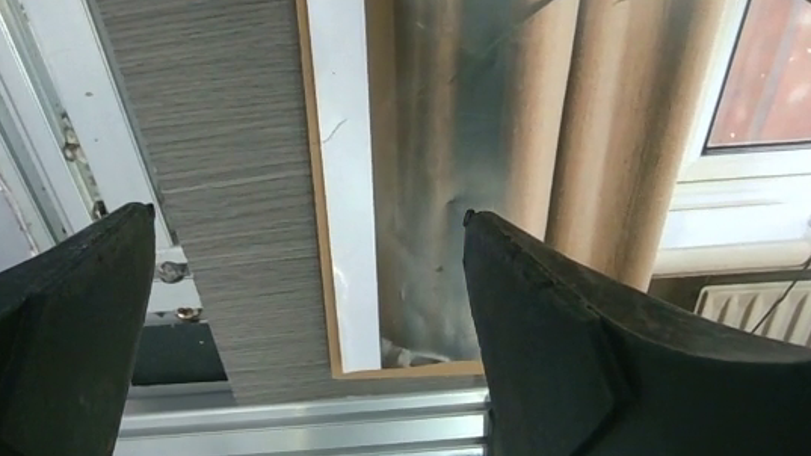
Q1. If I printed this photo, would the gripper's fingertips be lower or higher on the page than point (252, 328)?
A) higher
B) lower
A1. A)

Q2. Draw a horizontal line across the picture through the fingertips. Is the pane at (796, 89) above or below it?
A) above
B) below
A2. A)

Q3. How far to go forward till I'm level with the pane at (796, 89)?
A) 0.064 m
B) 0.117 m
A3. A)

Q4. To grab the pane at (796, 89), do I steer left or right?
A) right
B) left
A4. A)

